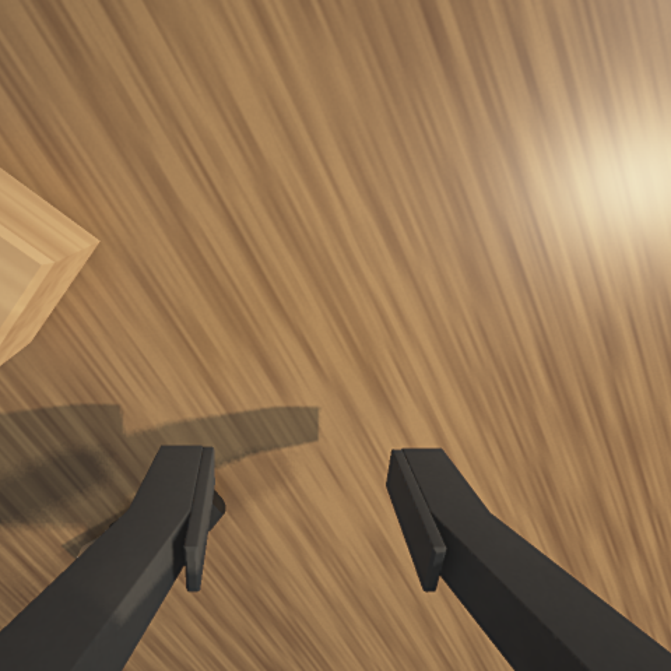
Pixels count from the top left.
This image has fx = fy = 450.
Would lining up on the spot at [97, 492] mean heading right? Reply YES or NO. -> NO
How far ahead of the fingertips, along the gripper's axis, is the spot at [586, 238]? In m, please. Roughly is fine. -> around 0.03 m
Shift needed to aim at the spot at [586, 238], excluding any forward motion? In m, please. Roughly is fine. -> 0.07 m to the right and 0.04 m up
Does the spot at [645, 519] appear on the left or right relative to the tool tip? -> right
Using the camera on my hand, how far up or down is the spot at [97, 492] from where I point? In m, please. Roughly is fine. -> 0.03 m down
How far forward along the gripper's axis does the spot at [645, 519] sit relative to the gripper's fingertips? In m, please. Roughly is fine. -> around 0.02 m
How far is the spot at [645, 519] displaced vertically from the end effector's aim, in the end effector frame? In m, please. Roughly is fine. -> 0.04 m down
